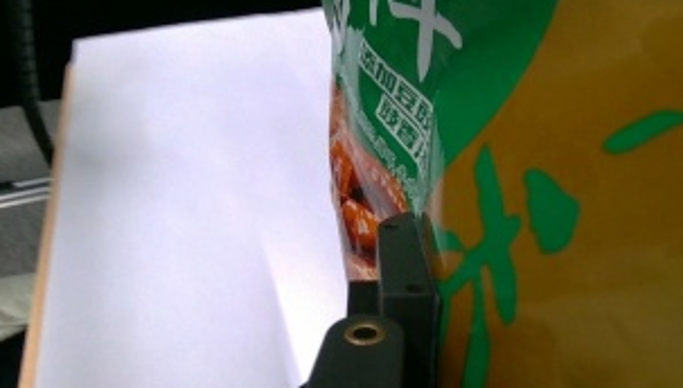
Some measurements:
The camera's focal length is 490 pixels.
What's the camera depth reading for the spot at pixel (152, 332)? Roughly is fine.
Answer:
0.27 metres
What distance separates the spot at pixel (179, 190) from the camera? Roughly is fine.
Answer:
0.34 metres
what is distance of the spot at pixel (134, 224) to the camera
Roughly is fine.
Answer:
0.32 metres
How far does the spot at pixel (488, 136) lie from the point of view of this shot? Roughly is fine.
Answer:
0.07 metres
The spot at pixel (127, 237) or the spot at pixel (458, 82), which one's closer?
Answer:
the spot at pixel (458, 82)
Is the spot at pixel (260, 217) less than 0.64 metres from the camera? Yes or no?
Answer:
yes
